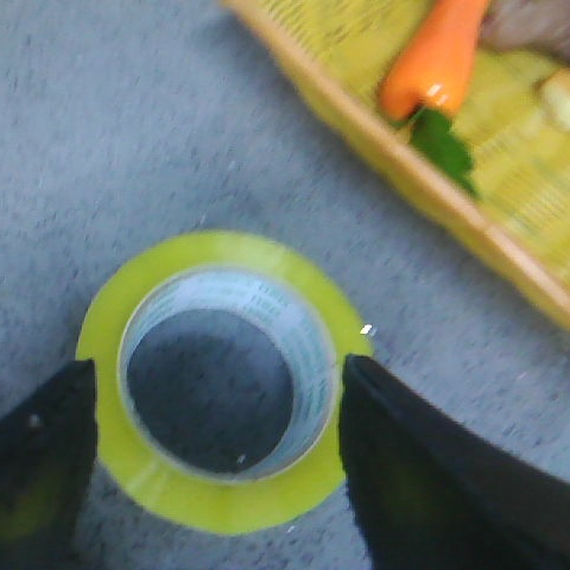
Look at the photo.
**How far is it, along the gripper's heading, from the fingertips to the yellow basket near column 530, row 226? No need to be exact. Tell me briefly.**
7 inches ahead.

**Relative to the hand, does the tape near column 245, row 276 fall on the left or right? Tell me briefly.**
Right, I think.

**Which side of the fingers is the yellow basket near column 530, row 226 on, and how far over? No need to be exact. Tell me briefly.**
Probably 6 inches right.

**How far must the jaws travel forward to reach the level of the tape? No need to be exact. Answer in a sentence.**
The tape is 4 inches ahead.

